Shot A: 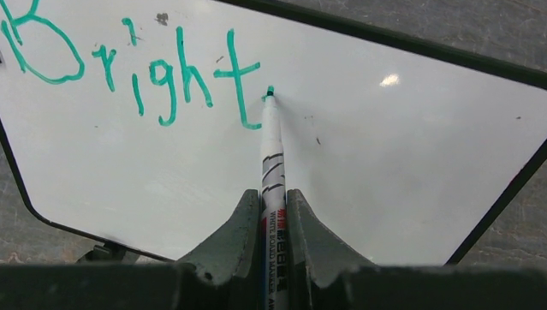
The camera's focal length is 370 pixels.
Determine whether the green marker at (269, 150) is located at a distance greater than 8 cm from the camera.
Yes

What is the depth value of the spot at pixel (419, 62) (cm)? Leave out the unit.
15.2

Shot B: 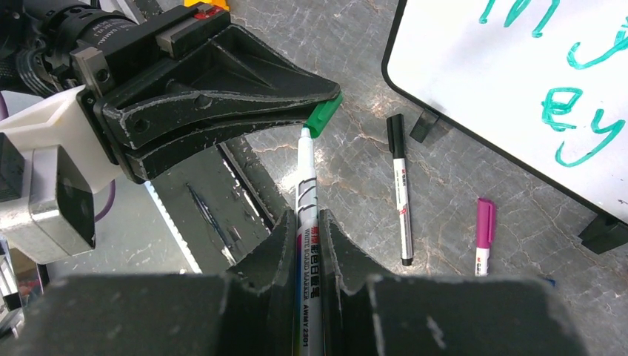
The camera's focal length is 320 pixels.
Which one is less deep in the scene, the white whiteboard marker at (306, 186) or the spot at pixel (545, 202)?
white whiteboard marker at (306, 186)

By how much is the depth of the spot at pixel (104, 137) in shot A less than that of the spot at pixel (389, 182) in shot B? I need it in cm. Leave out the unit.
8.6

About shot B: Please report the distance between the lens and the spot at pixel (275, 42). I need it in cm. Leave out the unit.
34.7

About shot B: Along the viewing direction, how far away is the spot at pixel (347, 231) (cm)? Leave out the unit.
32.6

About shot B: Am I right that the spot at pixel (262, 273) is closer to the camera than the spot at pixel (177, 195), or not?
Yes

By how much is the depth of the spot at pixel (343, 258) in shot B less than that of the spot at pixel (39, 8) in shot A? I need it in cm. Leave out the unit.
9.2

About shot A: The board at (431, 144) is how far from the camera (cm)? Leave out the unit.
17.3

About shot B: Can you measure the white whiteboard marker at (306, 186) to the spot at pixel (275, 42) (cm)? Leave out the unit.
25.4

